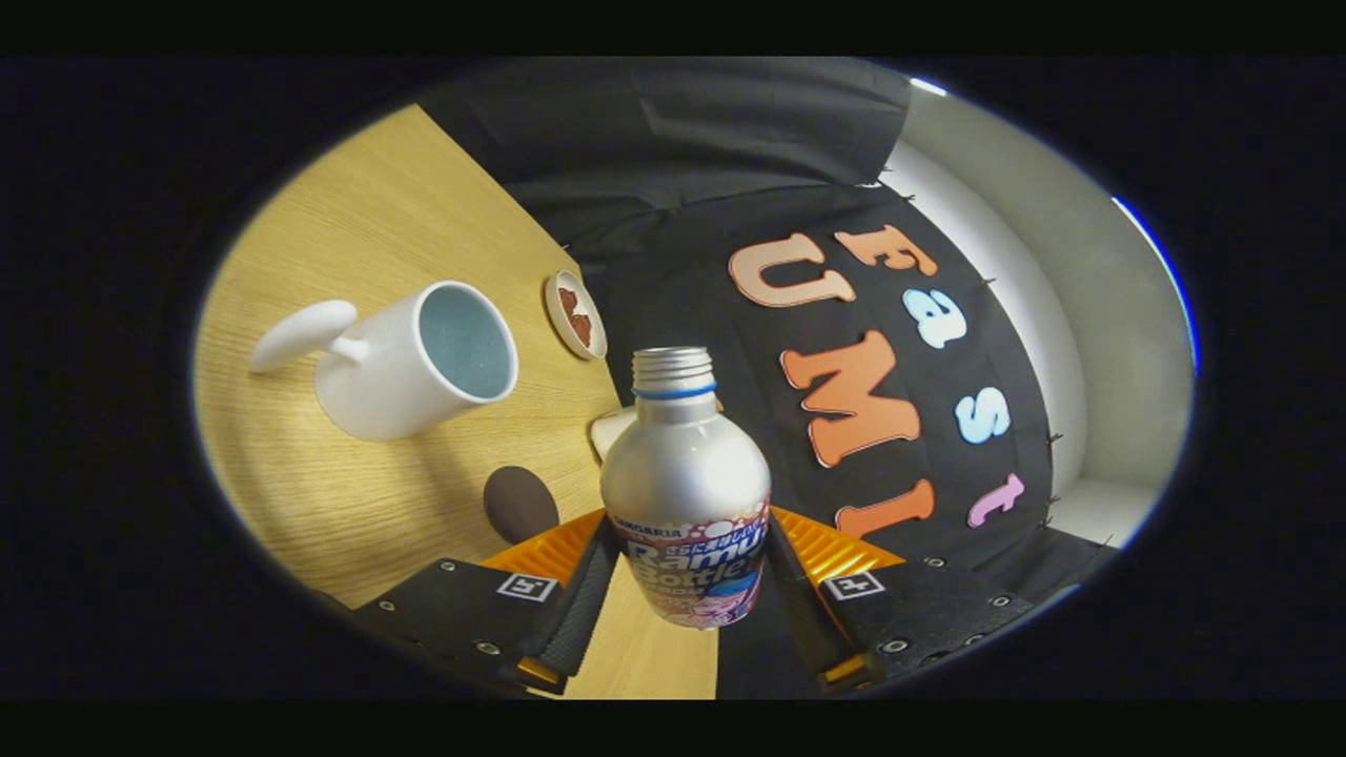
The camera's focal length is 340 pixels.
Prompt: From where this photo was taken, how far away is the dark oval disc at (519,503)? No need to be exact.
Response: Roughly 252 mm.

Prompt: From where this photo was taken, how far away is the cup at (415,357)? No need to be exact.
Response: Roughly 92 mm.

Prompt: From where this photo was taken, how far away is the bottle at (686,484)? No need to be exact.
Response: Roughly 102 mm.

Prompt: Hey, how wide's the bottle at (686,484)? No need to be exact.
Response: Roughly 59 mm.

